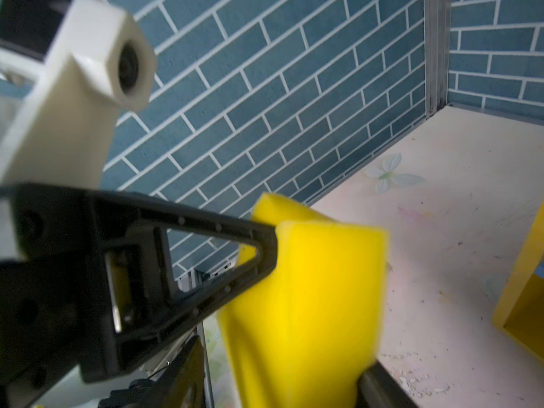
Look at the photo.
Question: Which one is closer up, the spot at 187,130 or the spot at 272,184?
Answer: The spot at 187,130

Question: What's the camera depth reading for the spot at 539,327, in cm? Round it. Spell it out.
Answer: Twenty-five centimetres

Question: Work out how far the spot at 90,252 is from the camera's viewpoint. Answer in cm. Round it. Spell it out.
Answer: Eight centimetres

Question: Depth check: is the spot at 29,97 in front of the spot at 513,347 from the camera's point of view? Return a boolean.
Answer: True

